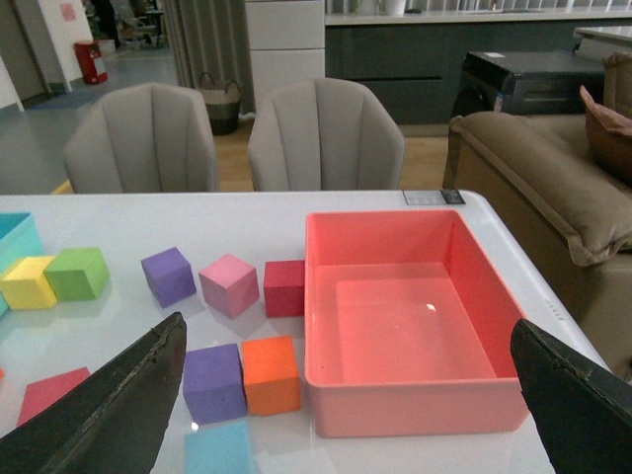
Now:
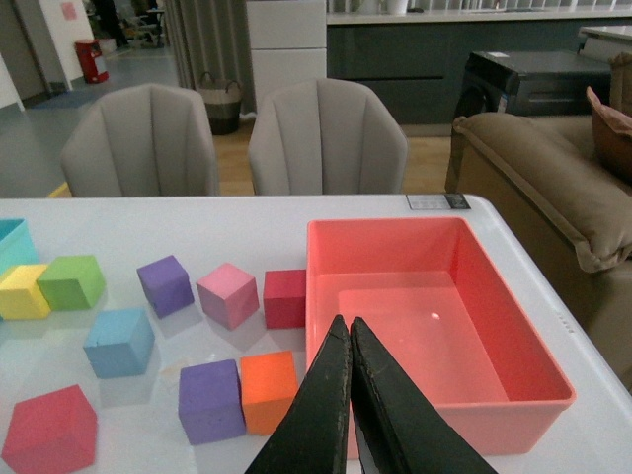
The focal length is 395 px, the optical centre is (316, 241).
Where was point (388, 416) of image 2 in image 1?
on the gripper
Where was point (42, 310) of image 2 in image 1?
[49, 300]
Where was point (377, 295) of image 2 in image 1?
[374, 285]
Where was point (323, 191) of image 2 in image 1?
[321, 187]
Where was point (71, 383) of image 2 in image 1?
[80, 366]
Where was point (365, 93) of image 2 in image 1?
[363, 92]
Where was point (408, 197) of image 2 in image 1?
[404, 192]
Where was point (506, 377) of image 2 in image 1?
[496, 361]
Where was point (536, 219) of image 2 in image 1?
[531, 216]
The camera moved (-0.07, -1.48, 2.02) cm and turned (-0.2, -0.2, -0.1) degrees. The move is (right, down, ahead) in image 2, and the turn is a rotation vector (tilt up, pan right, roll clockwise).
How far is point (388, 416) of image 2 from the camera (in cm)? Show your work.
Match in image 1: it moves with the camera, so can't triangulate
Depth: about 6.8 cm
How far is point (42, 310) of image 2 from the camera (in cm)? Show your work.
Match in image 1: (49, 300)
Lens distortion: small
Without the rotation = (49, 300) rotated by (0.2, 0.2, 0.1) degrees = (51, 298)
Shift in y = 298 - 310 = -12 px
Pixels from centre = 298 - 241 = 57 px
Depth = (focal length * move down - pixels from centre * move ahead) / shift = (395 * (-1.48) - 57 * 2.02) / (-12) = (-584.6 - 115.14) / (-12) = -699.74 / (-12) = 58.3 cm
